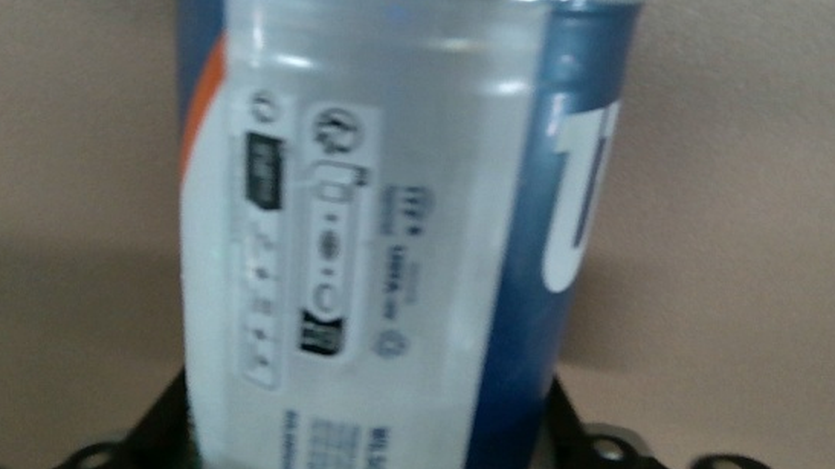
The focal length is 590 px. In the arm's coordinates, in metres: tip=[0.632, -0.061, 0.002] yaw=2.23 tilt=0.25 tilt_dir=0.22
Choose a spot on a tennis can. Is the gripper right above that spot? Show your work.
Tennis can: pixel (388, 237)
Spot straight below the gripper: (371, 367)
Error right in the image ≈ 0.014 m
Error up in the image ≈ 0.070 m
Image right, in the arm's axes = (cos(yaw), sin(yaw)) = (cos(2.23), sin(2.23)) = (-0.612, 0.790)
Image up, in the arm's axes = (-sin(yaw), cos(yaw)) = (-0.790, -0.612)
Move = error right × image right + error up × image up = 0.014 × (-0.612, 0.790) + 0.070 × (-0.790, -0.612) = (-0.064, -0.032) m
New position = tip + move = (0.632, -0.061) + (-0.064, -0.032) = (0.568, -0.093) m
Length of the move = √((-0.064)² + (-0.032)²) = 0.072 m
Lined up (within 0.02 m)? 0.072 ≥ 0.02, so no
